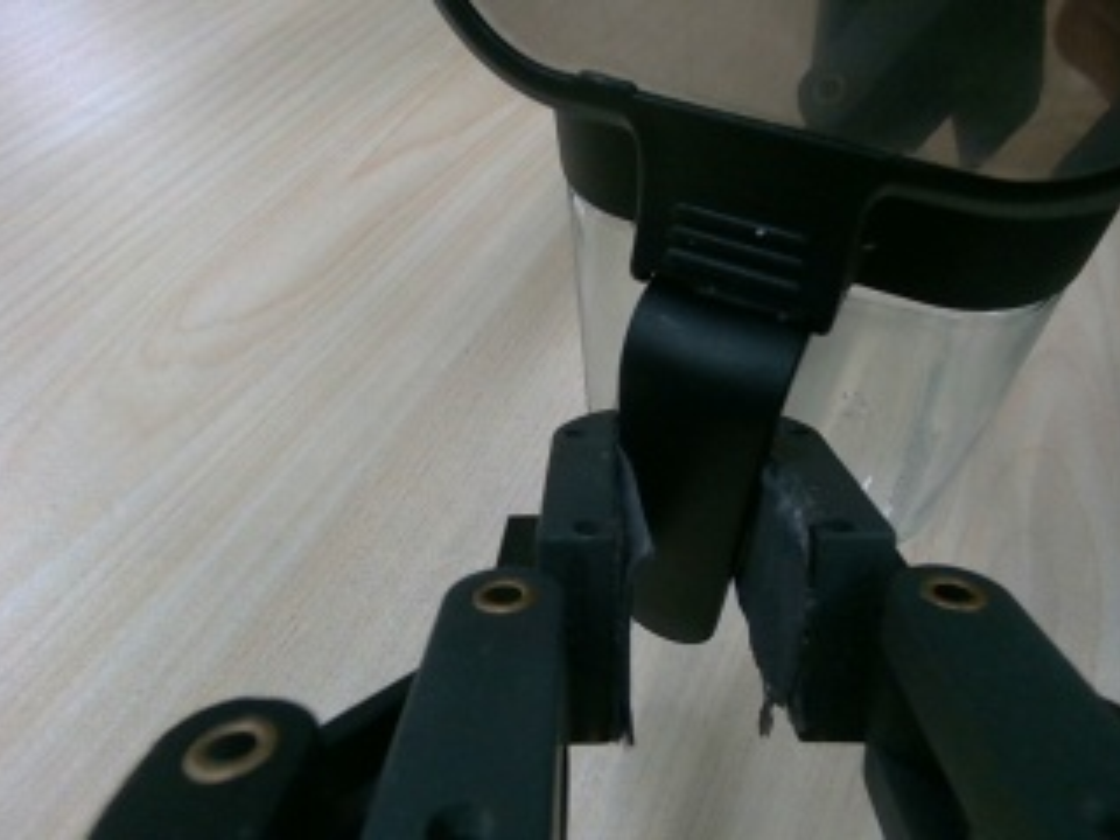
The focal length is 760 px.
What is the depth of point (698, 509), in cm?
8.4
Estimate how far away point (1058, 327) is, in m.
0.182
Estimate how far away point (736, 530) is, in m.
0.085
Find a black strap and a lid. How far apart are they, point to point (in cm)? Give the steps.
Black strap: pixel (701, 456), depth ≈ 7.8 cm
Lid: pixel (789, 173), depth ≈ 6.6 cm
Offset in the image plane ≈ 2.6 cm
Depth offset = 7.8 − 6.6 = 1.2 cm
Distance = √(offset in the image plane² + depth offset²) = √(2.6² + 1.2²) = 2.9 cm
